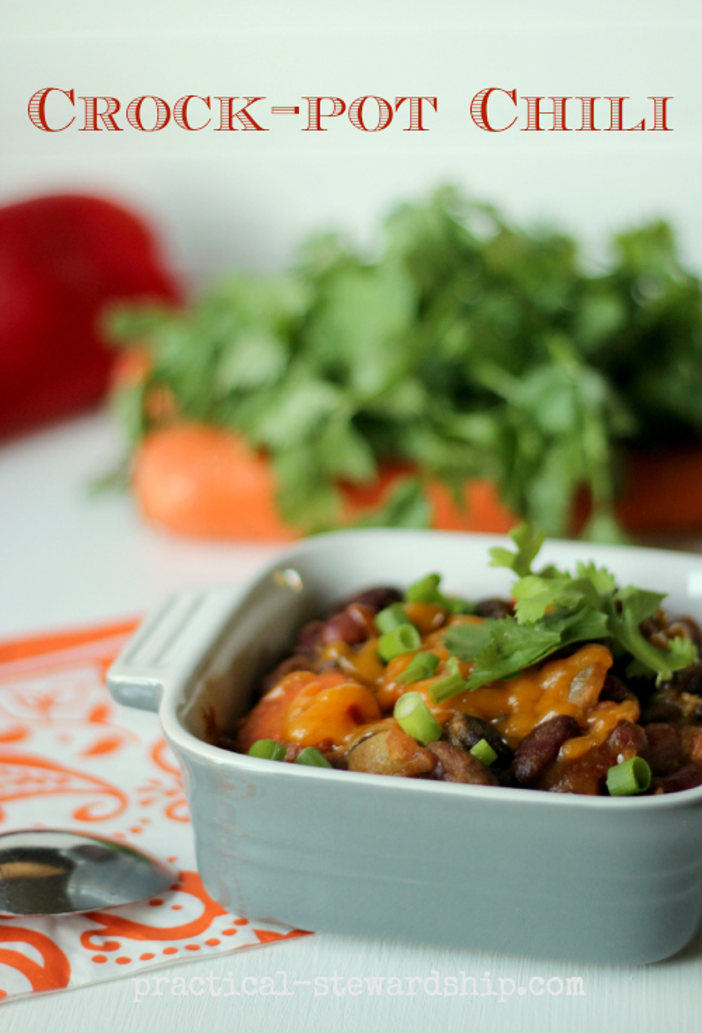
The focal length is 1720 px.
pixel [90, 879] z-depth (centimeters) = 35.8
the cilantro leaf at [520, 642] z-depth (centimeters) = 35.2
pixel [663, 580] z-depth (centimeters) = 41.7
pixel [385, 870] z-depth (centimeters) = 32.9
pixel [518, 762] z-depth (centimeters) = 33.6
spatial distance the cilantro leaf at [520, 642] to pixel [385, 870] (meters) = 0.055
